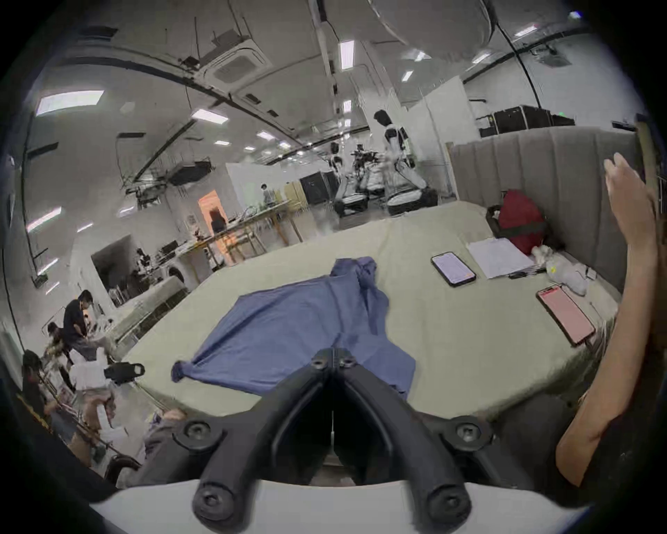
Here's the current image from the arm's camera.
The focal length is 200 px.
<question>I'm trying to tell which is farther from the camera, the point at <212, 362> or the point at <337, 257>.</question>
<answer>The point at <337, 257>.</answer>
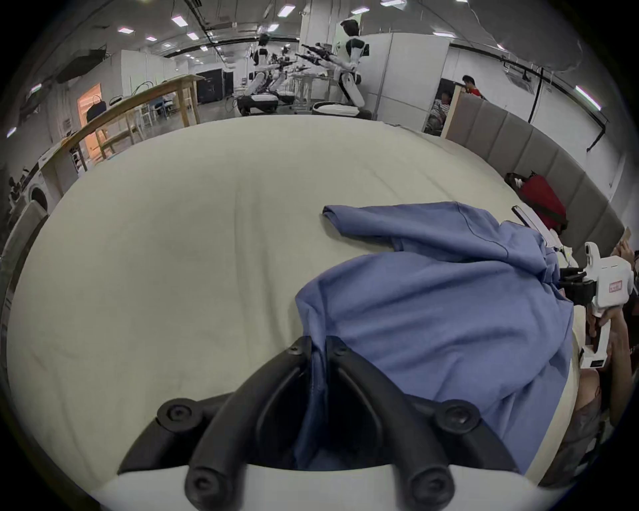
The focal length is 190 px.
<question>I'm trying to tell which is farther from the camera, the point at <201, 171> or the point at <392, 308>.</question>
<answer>The point at <201, 171>.</answer>
